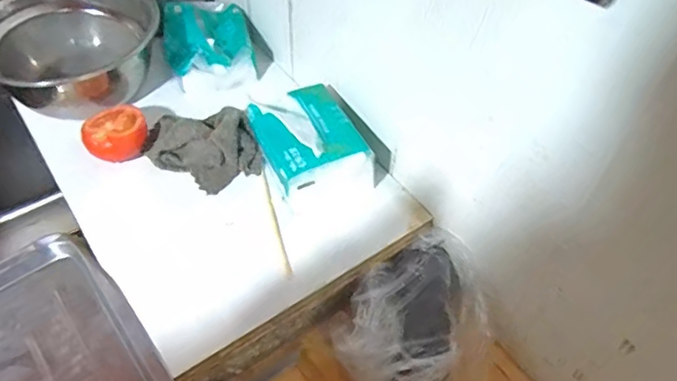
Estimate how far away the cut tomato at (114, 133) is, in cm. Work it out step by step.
Opposite edges: (80, 133), (148, 133)
Real span ≈ 7.5 cm
Apparent span = 148 − 80 = 68 px
Focal length ≈ 560 px
Distance = focal length × real span / apparent span = 560 × 7.5 / 68 = 61.8 cm
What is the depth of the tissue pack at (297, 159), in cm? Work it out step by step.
Opposite edges: (288, 94), (341, 203)
Real span ≈ 12.7 cm
Apparent span = √((341 − 288)² + (203 − 94)²) = 121 px
Distance = focal length × real span / apparent span = 560 × 12.7 / 121 = 58.8 cm
